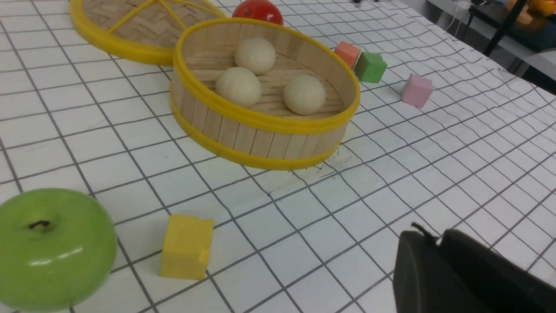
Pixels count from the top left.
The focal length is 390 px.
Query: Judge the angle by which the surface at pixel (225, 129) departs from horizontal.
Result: ~88°
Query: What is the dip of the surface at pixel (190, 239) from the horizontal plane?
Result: ~1°
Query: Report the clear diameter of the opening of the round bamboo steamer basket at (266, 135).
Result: ~0.213 m
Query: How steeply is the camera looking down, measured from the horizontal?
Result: ~39°
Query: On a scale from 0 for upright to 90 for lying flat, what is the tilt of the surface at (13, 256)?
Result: ~55°
